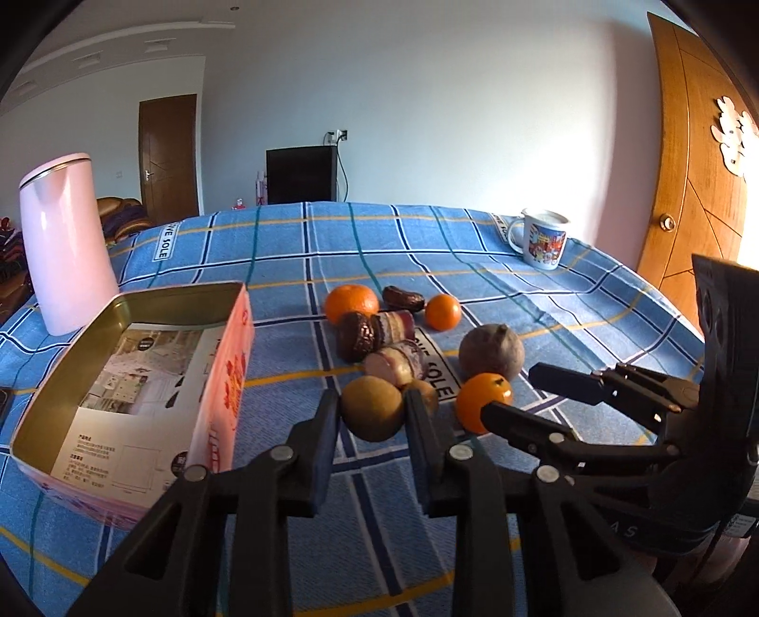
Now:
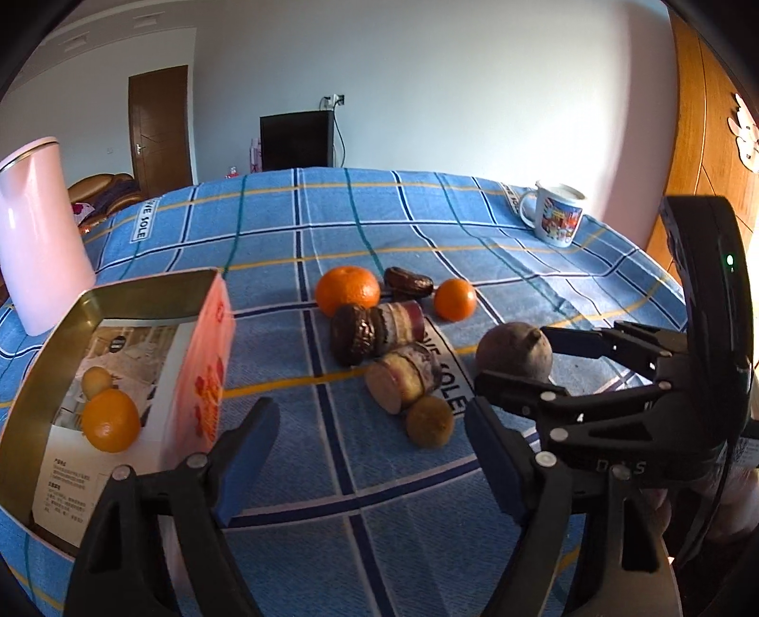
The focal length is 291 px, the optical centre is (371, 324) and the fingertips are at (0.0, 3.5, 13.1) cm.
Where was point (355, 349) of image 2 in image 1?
[358, 346]
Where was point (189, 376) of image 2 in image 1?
[220, 365]
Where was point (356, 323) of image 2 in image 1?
[358, 326]
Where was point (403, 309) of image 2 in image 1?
[397, 316]
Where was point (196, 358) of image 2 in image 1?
[226, 351]
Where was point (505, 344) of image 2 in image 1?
[480, 340]
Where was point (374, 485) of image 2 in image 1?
[373, 450]
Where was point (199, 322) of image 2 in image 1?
[228, 323]
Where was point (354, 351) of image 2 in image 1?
[357, 348]
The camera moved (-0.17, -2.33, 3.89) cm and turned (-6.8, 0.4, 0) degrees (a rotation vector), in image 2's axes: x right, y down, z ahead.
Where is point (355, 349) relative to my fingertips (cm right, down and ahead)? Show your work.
In image 1: (358, 346)
Lens distortion: small
Corrected for the turn = (358, 346) rotated by (6.8, -0.4, 0) degrees = (356, 311)
Shift in y = 311 - 349 = -38 px
Pixels from centre = 311 - 324 = -13 px
Depth = (focal length × move down - pixels from centre × move ahead) / shift = (291 × (-2.33) - (-13) × 3.89) / (-38) = (-678.03 - (-50.57)) / (-38) = -627.46 / (-38) = 16.5 cm
Right of the camera = (x - centre x) × depth / focal length = (355 - 371) × 16.5 / 291 = -0.9 cm
Down from the camera = (y - centre y) × depth / focal length = (349 - 324) × 16.5 / 291 = 1.4 cm
Offset = (right, down, depth) - fingertips = (-0.9, 1.4, 16.5) - (0.0, 3.5, 13.1) = (-0.9, -2.1, 3.4) cm
Between the fingers? no
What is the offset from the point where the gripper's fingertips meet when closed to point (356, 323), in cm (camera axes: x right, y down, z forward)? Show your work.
In image 1: (358, 326)
Lens distortion: small
Corrected for the turn = (358, 326) rotated by (6.8, -0.4, 0) degrees = (356, 291)
Shift in y = 291 - 323 = -32 px
Pixels from centre = 291 - 324 = -33 px
Depth = (focal length × move down - pixels from centre × move ahead) / shift = (291 × (-2.33) - (-33) × 3.89) / (-32) = (-678.03 - (-128.37)) / (-32) = -549.66 / (-32) = 17.2 cm
Right of the camera = (x - centre x) × depth / focal length = (356 - 371) × 17.2 / 291 = -0.9 cm
Down from the camera = (y - centre y) × depth / focal length = (323 - 324) × 17.2 / 291 = -0.1 cm
Offset = (right, down, depth) - fingertips = (-0.9, -0.1, 17.2) - (0.0, 3.5, 13.1) = (-0.9, -3.6, 4.1) cm
Between the fingers? no
